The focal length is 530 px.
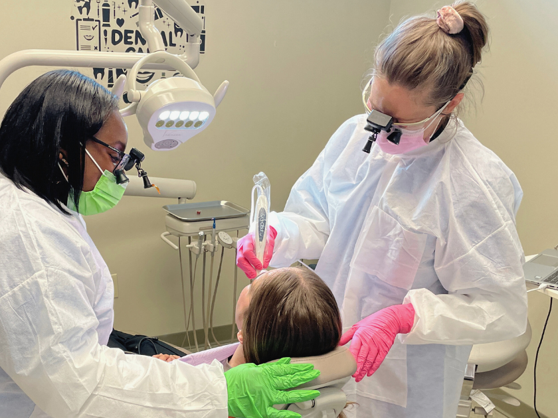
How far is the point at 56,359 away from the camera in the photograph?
79 cm

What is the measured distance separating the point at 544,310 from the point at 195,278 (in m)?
1.60

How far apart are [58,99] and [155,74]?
157 cm

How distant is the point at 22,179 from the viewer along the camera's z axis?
0.87 meters

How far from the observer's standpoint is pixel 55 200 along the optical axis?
904mm

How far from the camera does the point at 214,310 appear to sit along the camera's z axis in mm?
2859

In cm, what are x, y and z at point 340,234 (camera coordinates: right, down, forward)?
(16, 7, 139)

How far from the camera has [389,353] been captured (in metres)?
1.27

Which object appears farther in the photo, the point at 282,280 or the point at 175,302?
the point at 175,302

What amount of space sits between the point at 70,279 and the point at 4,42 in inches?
66.6

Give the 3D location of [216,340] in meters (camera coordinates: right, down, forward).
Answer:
(-0.33, 0.70, 2.80)

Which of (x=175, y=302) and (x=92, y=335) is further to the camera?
(x=175, y=302)

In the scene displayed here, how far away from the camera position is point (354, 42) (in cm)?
282

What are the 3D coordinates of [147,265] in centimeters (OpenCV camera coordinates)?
(-66, 28, 262)

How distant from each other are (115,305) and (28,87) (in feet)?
6.12

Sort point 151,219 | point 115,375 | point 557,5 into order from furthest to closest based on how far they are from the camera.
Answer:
point 151,219, point 557,5, point 115,375

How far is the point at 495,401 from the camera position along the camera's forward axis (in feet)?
8.10

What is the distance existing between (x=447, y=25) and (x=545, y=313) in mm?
1608

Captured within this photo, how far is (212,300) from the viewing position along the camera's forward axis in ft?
7.96

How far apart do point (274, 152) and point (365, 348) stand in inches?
69.6

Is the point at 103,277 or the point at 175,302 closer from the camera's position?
the point at 103,277

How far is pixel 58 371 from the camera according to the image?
794 mm

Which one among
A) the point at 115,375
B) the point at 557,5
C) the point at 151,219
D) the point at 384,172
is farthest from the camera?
the point at 151,219
